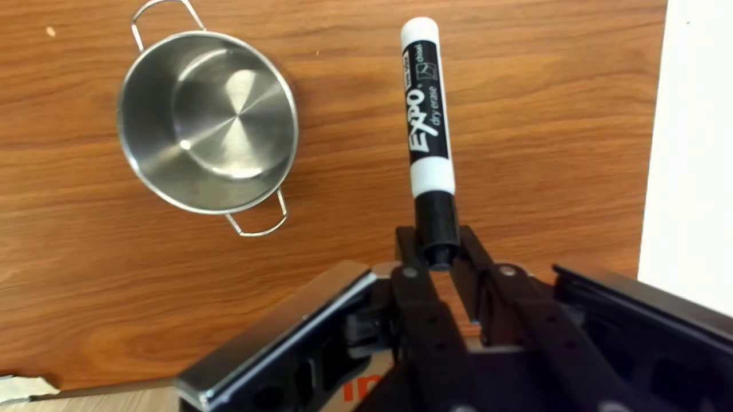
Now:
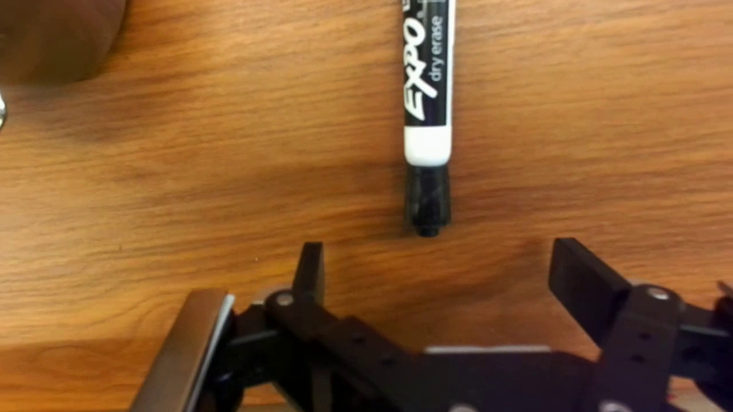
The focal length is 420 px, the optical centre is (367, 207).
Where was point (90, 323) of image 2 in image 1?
[244, 316]
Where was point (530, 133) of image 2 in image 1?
[504, 202]
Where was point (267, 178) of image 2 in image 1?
[364, 228]
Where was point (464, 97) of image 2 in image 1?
[472, 186]
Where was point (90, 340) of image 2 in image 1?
[242, 326]
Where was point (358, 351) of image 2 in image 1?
on the gripper
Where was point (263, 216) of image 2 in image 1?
[359, 248]
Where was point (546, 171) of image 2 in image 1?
[511, 221]
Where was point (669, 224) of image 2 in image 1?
[569, 245]
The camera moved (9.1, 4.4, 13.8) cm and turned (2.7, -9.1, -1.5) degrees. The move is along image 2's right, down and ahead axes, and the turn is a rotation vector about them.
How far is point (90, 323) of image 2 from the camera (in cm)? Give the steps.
Match in image 1: (244, 316)
Lens distortion: small
Without the rotation = (244, 316) rotated by (-2.7, 9.1, 1.5) degrees = (310, 331)
Disparity in x = 310 - 90 = 220 px
Pixels from centre = 310 - 367 = -57 px
Depth = (focal length * move right - pixels from centre * move ahead) / disparity = (420 * 9.1 - (-57) * 13.8) / 220 = (3822 - (-786.6)) / 220 = 4608.6 / 220 = 20.9 cm
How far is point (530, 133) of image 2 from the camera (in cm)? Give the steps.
Match in image 1: (504, 202)
Lens distortion: small
Without the rotation = (504, 202) rotated by (-2.7, 9.1, 1.5) degrees = (583, 227)
Disparity in y = 227 - 133 = 94 px
Pixels from centre = 227 - 207 = 20 px
Depth = (focal length * move down - pixels from centre * move ahead) / disparity = (420 * 4.4 - 20 * 13.8) / 94 = (1848 - 276) / 94 = 1572 / 94 = 16.7 cm
